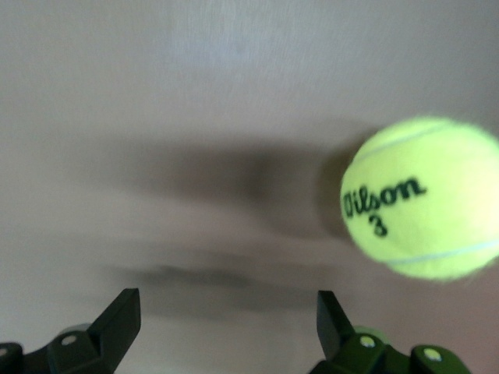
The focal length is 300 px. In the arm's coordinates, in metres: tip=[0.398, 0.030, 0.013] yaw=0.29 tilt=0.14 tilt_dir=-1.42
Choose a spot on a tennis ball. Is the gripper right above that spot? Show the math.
Tennis ball: pixel (419, 185)
Spot straight below the gripper: (233, 279)
Gap right in the image ≈ 0.071 m
Gap up in the image ≈ 0.073 m
Image right, in the arm's axes = (cos(yaw), sin(yaw)) = (cos(0.29), sin(0.29)) = (0.958, 0.286)
Image up, in the arm's axes = (-sin(yaw), cos(yaw)) = (-0.286, 0.958)
Move = gap right × image right + gap up × image up = 0.071 × (0.958, 0.286) + 0.073 × (-0.286, 0.958) = (0.047, 0.090) m
Target = tip + move = (0.398, 0.030) + (0.047, 0.090) = (0.445, 0.120) m
Length of the move = √(0.047² + 0.090²) = 0.102 m
Lined up (within 0.02 m)? 0.102 ≥ 0.02, so no
